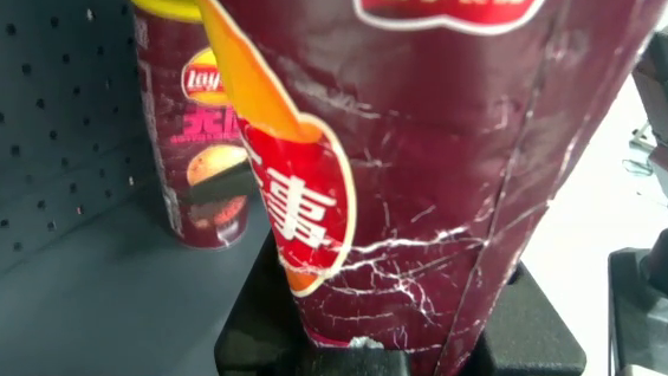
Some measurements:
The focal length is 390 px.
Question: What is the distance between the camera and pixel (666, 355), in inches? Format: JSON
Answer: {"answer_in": 16.6}

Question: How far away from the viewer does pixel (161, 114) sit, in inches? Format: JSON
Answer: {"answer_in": 7.8}

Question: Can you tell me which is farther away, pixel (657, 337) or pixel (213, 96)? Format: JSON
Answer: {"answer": "pixel (657, 337)"}

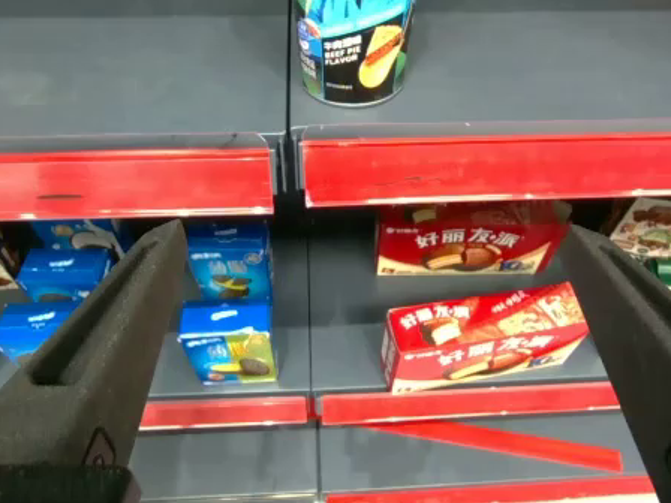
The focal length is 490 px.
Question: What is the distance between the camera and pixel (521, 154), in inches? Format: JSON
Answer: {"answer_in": 11.0}

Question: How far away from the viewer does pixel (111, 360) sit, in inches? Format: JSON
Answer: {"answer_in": 3.3}

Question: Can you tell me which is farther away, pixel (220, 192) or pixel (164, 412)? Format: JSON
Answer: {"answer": "pixel (164, 412)"}

